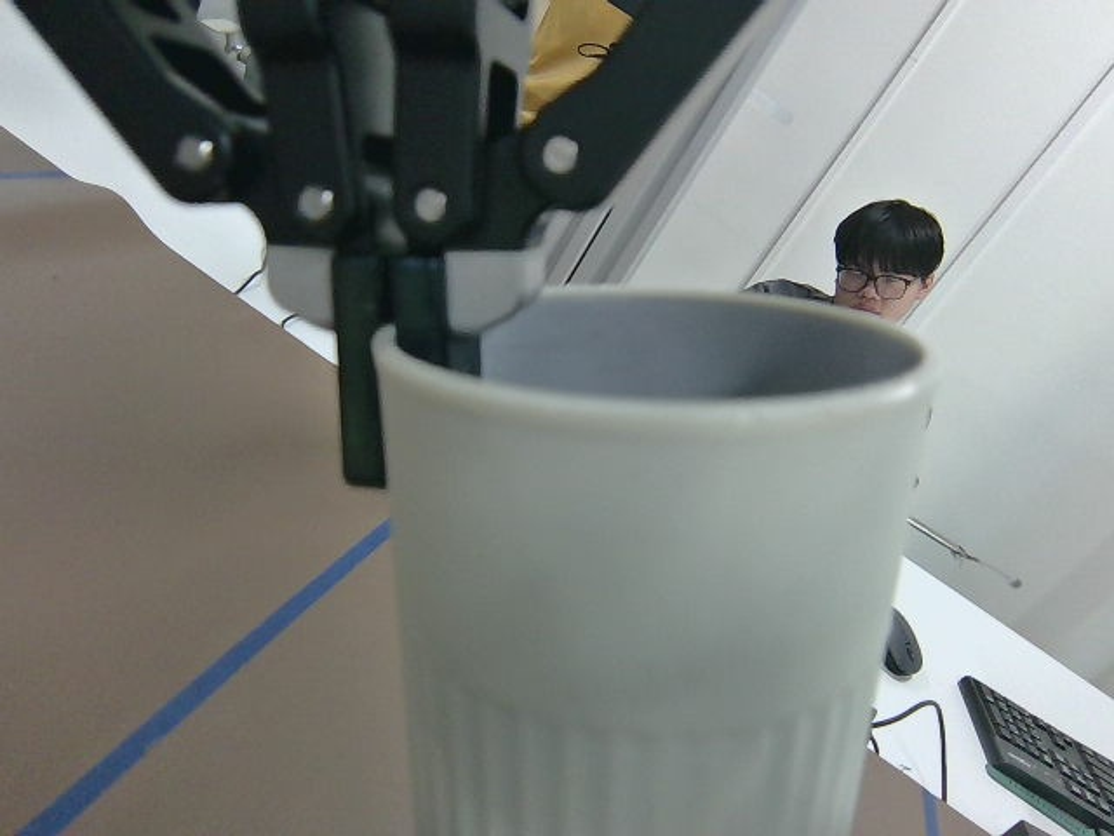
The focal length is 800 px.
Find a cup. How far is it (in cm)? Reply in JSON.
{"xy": [648, 518], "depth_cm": 7.6}
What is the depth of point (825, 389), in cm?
10.8
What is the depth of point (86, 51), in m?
0.09
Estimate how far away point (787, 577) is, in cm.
8.0
